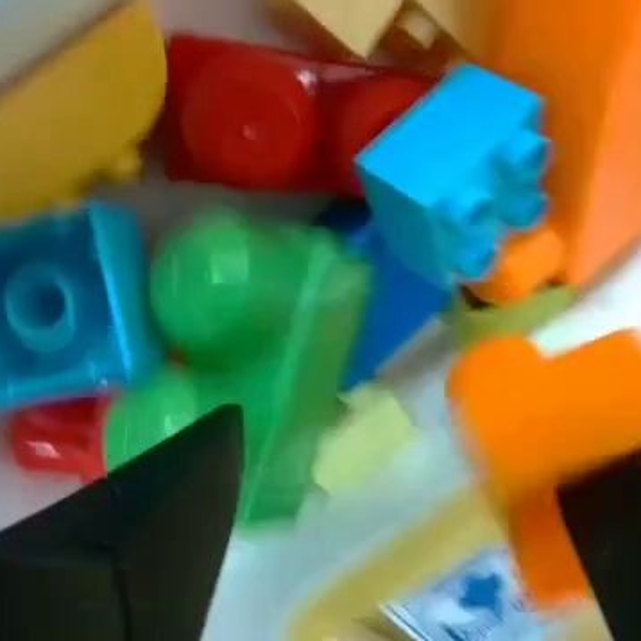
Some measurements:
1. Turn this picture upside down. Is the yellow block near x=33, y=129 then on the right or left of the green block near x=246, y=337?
right
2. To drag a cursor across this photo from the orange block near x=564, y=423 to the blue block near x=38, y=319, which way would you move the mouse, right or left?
left
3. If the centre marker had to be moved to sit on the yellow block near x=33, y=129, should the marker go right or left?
left
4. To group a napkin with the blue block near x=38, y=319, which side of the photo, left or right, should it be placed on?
left
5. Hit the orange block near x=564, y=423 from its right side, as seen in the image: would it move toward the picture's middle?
yes
